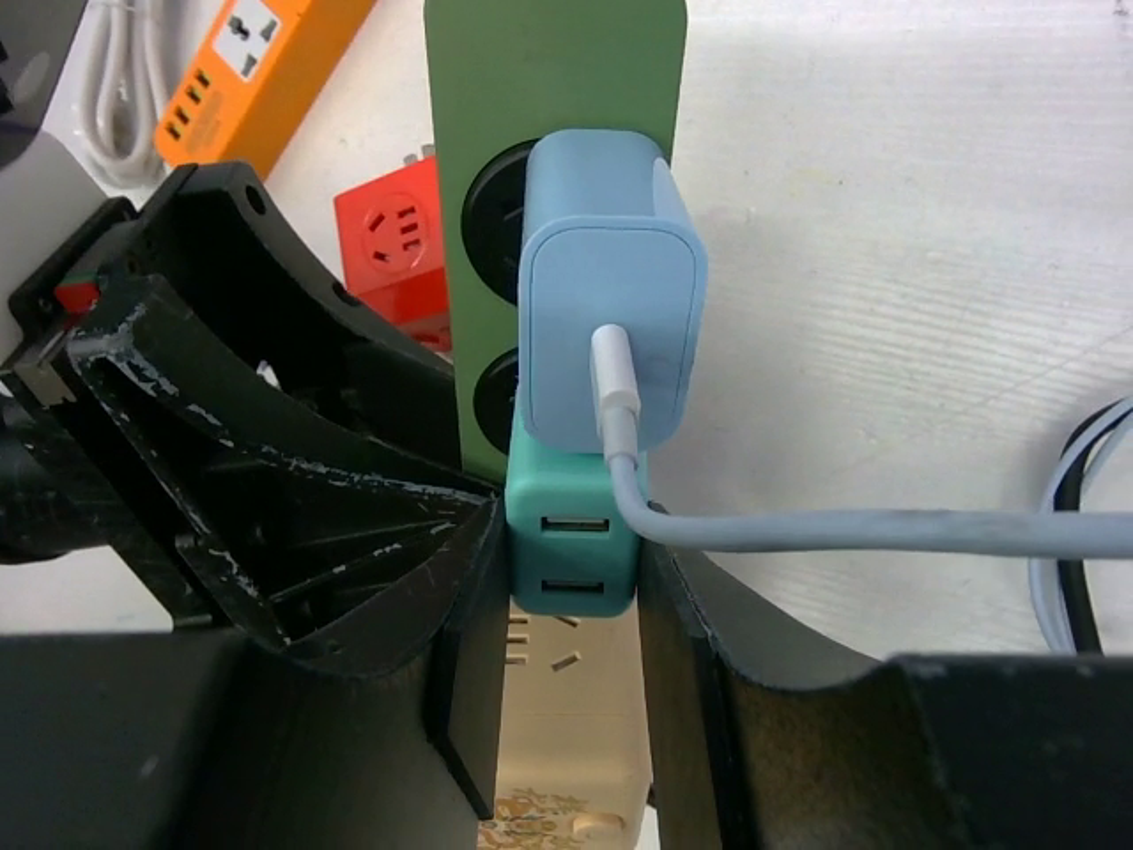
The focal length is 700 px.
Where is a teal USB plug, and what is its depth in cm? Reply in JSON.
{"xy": [576, 548], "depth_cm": 13.0}
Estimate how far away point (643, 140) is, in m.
0.13
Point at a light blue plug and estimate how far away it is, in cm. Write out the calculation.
Location: (611, 255)
Endpoints: (519, 290), (703, 292)
Size in the image = √((703 - 519)² + (292 - 290)²) = 184 px
Actual size ≈ 2.9 cm
Depth = focal length × actual size / size in the image = 700 × 2.9 / 184 = 11.0 cm
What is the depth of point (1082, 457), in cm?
22.6
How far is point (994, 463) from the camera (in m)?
0.24
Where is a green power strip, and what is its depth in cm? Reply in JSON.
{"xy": [521, 69], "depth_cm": 12.4}
